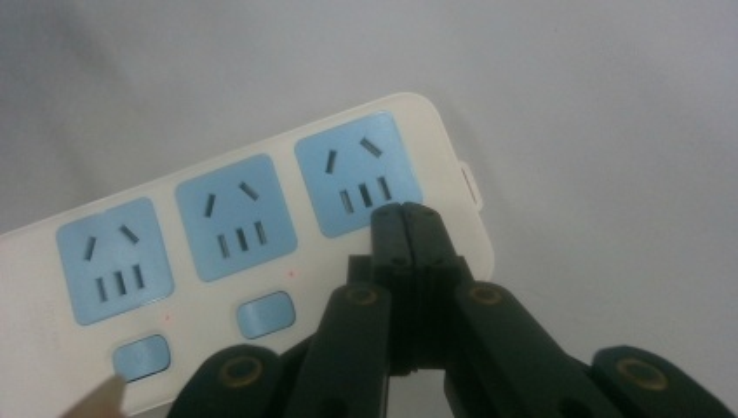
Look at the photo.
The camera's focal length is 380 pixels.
> Give me the depth of the strip located at [263, 220].
I'd say 0.121 metres.
> Compute the depth of point [324, 72] in camera coordinates.
Roughly 0.157 metres from the viewpoint.
> what depth is point [460, 298] at
0.070 metres or so.
> When you look at this picture and think about how far things are from the camera, which would you say is nearer, point [446, 33] or point [483, 396]?
Point [483, 396], I think.
> Q: distance between the strip located at [263, 220] and point [216, 110]?
About 0.065 metres apart.
> What is the Euclidean distance between point [354, 321] and point [446, 33]?
I get 0.135 metres.
> Tell me the depth offset from point [354, 321] to point [575, 309].
Something like 0.078 metres.
